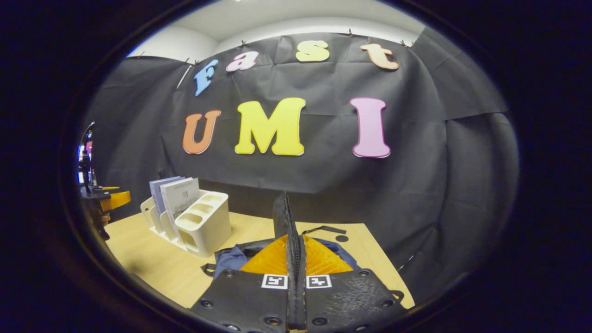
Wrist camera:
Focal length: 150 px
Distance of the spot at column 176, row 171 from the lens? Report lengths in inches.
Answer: about 32.8 in
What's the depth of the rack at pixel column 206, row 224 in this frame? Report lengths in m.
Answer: about 0.373 m
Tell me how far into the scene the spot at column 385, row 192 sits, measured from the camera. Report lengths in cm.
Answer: about 57.3 cm
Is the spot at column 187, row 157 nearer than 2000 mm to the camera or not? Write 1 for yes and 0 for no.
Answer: 1
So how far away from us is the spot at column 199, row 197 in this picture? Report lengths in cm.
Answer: about 52.3 cm
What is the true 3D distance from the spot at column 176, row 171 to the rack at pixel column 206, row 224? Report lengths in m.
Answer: about 0.751 m
